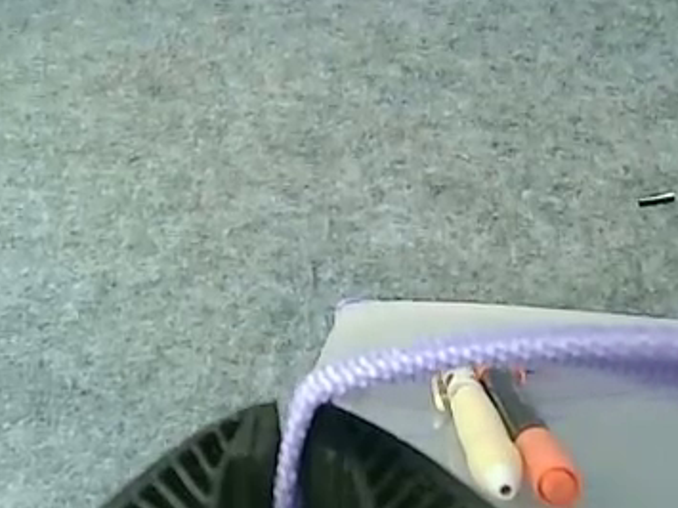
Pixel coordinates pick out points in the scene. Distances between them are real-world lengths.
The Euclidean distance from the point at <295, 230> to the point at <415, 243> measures 3.9 centimetres.
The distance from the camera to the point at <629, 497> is 24.9 centimetres.
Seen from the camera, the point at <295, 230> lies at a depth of 28.2 centimetres.
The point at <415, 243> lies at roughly 28.3 centimetres from the camera.
